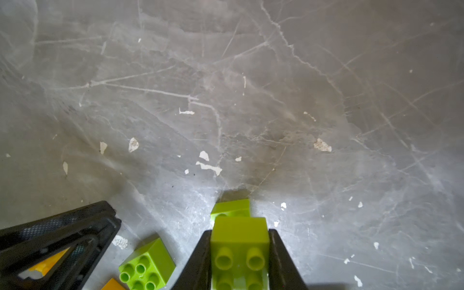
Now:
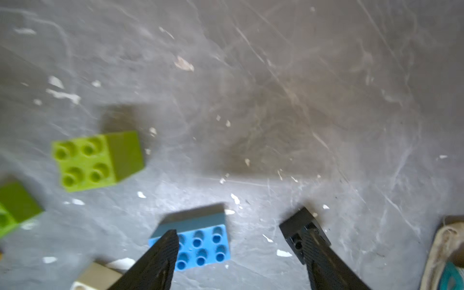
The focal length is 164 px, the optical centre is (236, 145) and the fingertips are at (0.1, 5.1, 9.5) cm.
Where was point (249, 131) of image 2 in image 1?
[383, 214]
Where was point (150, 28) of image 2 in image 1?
[294, 112]
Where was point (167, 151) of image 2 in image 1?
[294, 225]
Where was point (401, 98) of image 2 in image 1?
out of view
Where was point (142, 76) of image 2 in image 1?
[280, 155]
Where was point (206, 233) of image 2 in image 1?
out of view
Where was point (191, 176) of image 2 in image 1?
[314, 252]
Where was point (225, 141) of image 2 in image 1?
[355, 221]
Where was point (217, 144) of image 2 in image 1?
[346, 224]
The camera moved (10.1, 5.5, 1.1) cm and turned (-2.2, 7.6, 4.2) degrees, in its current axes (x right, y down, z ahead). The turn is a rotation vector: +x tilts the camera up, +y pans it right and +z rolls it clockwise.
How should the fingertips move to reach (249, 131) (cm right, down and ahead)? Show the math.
Match in image 1: (383, 214)
Lens distortion: small
Without the rotation = (383, 214) rotated by (2.2, -7.6, -4.2) degrees = (350, 191)
Parallax in x = 350 - 249 = 101 px
Pixels from centre = 350 - 236 = 114 px
Depth = (focal length × move right - pixels from centre × move ahead) / parallax = (164 × 10.1 - 114 × 1.1) / 101 = (1656.4 - 125.4) / 101 = 1531 / 101 = 15.2 cm
Right of the camera = (x - centre x) × depth / focal length = (249 - 236) × 15.2 / 164 = 1.2 cm
Down from the camera = (y - centre y) × depth / focal length = (131 - 145) × 15.2 / 164 = -1.3 cm
From the fingertips = (right, down, depth) - fingertips = (1.2, -1.3, 15.2) - (0.1, 5.1, 9.5) = (1.1, -6.4, 5.7) cm
Is that point where the fingertips would close? no
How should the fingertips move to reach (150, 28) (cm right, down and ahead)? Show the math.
Match in image 1: (294, 112)
Lens distortion: small
Without the rotation = (294, 112) rotated by (2.2, -7.6, -4.2) degrees = (268, 103)
Parallax in x = 268 - 150 = 118 px
Pixels from centre = 268 - 236 = 32 px
Depth = (focal length × move right - pixels from centre × move ahead) / parallax = (164 × 10.1 - 32 × 1.1) / 118 = (1656.4 - 35.2) / 118 = 1621.2 / 118 = 13.7 cm
Right of the camera ≈ -7.3 cm
Down from the camera ≈ -9.2 cm
From the fingertips = (right, down, depth) - fingertips = (-7.3, -9.2, 13.7) - (0.1, 5.1, 9.5) = (-7.4, -14.3, 4.2) cm
Is that point where the fingertips would close? no
